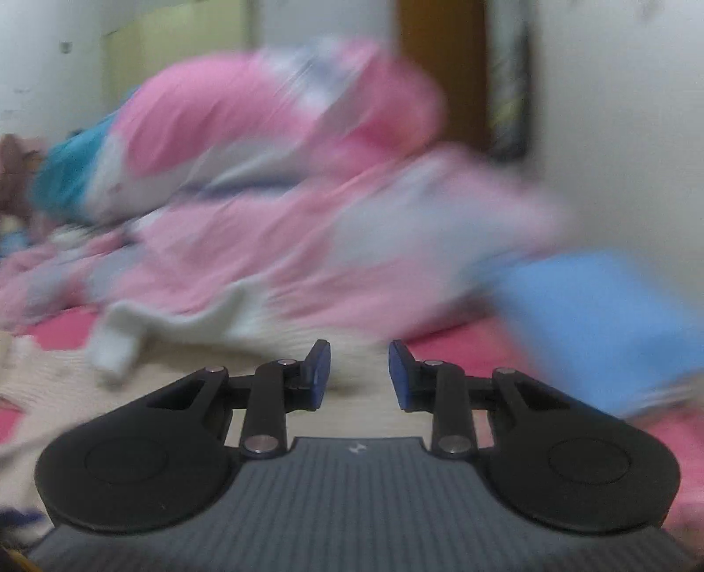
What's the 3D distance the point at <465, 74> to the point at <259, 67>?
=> The distance is about 218.3 centimetres.
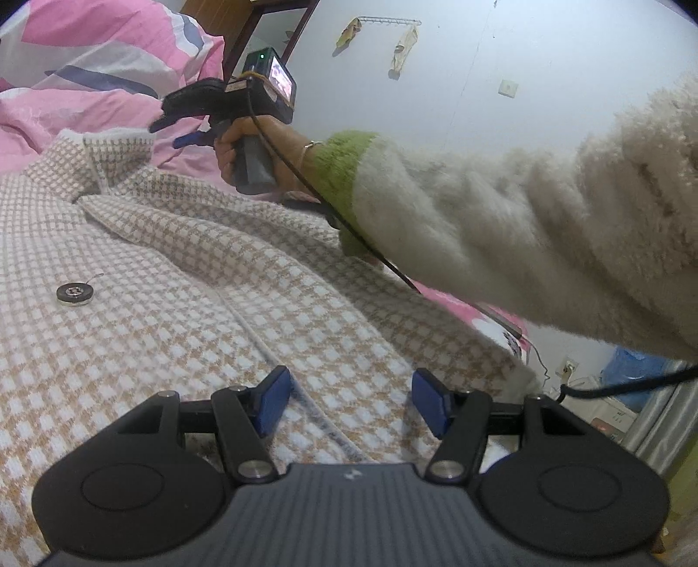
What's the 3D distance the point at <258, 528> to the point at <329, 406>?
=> The distance is about 10.9 centimetres.
